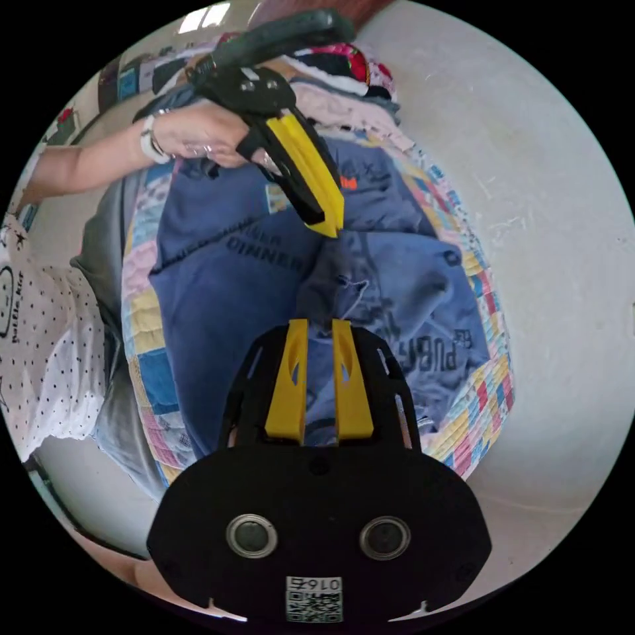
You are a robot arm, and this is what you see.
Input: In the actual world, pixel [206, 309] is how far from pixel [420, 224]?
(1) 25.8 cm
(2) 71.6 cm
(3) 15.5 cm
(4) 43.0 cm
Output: 4
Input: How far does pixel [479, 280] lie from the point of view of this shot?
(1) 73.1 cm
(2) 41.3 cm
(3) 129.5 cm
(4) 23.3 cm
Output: 2
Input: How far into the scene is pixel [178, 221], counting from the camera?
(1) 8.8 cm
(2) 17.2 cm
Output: 2
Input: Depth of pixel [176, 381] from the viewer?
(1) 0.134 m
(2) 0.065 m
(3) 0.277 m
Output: 1
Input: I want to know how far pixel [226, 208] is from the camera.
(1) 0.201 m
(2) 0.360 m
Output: 1
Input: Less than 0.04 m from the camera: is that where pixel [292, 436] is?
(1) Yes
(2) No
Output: 2
